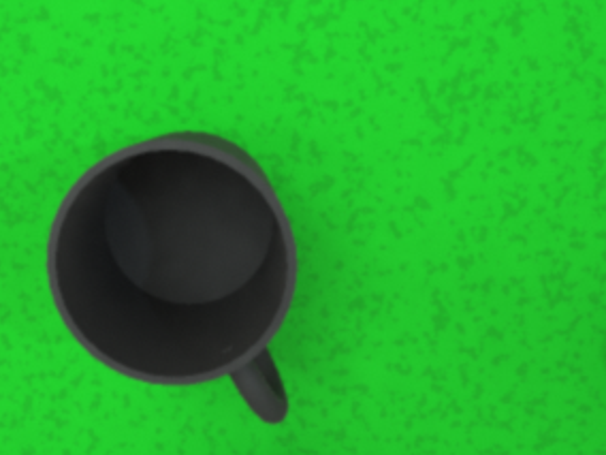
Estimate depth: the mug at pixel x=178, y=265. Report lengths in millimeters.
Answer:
around 289 millimetres
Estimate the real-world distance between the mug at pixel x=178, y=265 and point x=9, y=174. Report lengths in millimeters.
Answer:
around 86 millimetres
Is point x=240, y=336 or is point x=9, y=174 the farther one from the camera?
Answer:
point x=9, y=174
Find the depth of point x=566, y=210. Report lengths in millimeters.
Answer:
around 306 millimetres
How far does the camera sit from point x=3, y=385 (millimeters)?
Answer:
around 295 millimetres
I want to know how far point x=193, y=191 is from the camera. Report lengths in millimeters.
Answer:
around 284 millimetres
